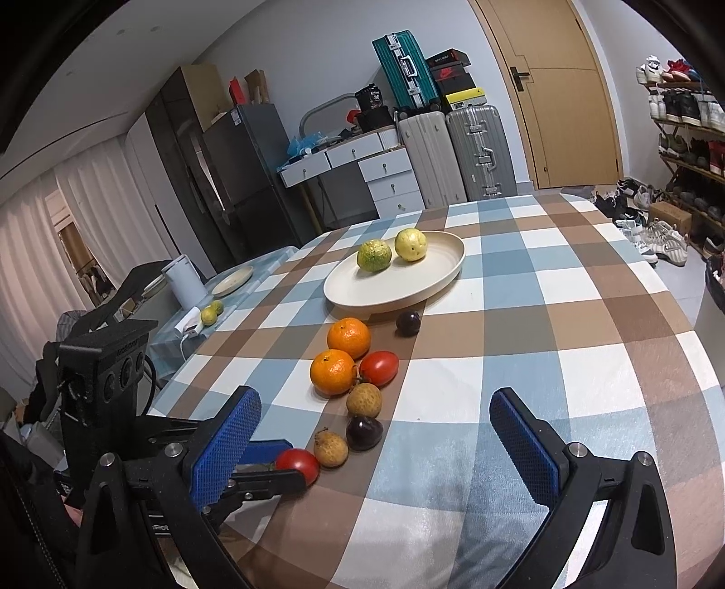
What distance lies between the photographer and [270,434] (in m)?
0.23

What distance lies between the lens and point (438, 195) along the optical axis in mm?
1855

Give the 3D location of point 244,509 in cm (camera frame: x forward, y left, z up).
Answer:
(16.9, 10.8, -16.3)

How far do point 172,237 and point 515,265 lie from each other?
396.0 cm

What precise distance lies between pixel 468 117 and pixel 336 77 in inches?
53.48

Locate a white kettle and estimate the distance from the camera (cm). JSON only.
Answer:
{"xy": [183, 285], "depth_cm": 105.9}

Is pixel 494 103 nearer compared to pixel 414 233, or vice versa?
pixel 414 233

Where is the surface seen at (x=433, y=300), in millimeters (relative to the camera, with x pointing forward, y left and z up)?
(324, -69, 15)

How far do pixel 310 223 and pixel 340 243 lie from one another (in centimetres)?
209.8

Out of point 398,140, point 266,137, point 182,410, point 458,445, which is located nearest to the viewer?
point 458,445

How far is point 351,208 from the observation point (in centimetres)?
257.5

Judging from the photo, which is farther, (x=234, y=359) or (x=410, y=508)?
(x=234, y=359)

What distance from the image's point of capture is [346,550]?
12.9 centimetres

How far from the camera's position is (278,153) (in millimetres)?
2166

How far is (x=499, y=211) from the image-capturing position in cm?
48.7

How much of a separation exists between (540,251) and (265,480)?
399mm

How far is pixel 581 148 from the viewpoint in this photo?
1.71 meters

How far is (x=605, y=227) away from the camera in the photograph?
0.32m
